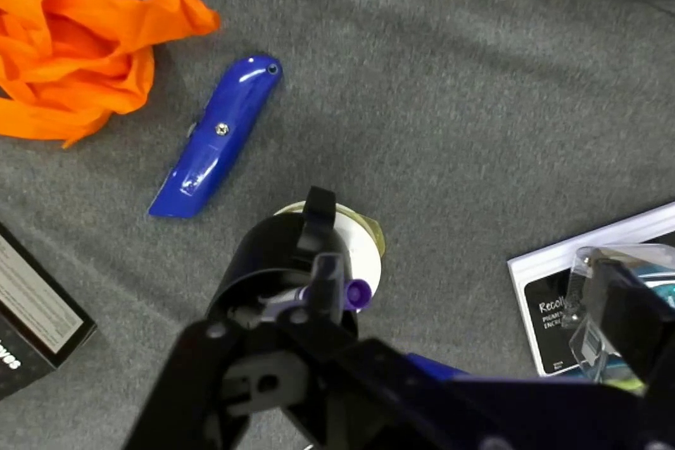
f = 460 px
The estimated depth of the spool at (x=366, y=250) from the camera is 35.0 cm.
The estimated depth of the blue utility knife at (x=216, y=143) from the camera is 32.1 cm.
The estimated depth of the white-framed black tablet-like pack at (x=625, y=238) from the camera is 39.5 cm.
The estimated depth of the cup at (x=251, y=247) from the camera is 27.0 cm.
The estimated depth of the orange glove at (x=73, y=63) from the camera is 25.7 cm.
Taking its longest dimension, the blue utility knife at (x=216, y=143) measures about 13.4 cm.
